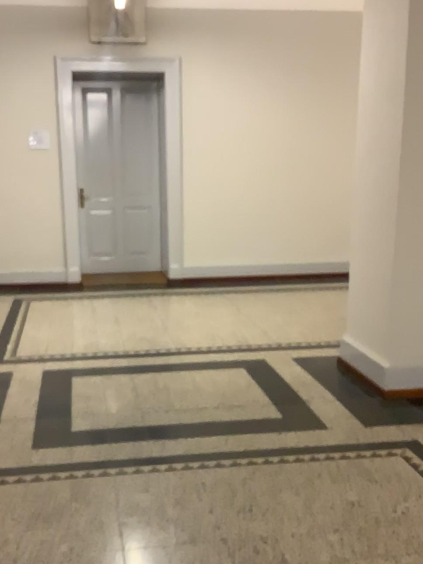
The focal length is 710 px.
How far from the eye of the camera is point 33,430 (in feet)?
12.3

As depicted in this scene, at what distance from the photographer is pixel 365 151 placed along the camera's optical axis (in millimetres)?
4465

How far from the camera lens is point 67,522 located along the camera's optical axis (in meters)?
2.83

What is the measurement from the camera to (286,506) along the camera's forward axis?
3005 mm

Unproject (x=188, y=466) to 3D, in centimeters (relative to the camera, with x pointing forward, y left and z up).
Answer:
(338, 11, -89)

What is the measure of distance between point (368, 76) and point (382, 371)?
71.8 inches

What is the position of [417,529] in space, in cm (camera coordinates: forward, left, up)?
(283, -83, -99)

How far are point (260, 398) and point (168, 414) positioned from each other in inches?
23.8

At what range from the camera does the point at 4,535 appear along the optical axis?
8.92 feet

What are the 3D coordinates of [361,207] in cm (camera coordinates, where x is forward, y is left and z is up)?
(455, -96, 47)

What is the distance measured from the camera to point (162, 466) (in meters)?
3.38

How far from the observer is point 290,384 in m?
4.56

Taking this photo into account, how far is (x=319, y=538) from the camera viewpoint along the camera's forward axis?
2746mm

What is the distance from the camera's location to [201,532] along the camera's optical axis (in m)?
2.78
